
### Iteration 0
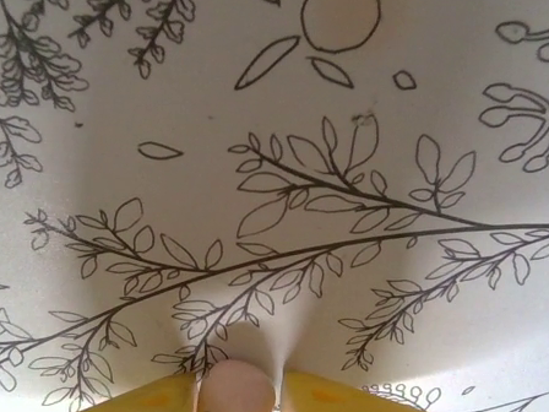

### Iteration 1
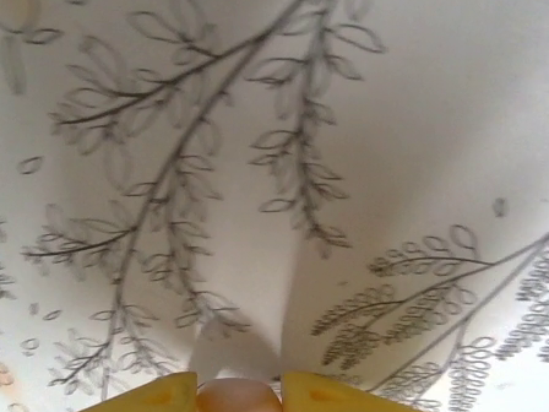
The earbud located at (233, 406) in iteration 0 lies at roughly 7.9cm from the camera.
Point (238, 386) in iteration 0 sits 8.1cm from the camera.
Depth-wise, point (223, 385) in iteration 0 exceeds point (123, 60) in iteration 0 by 2.6cm.
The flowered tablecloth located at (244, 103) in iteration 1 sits 7.1cm from the camera.
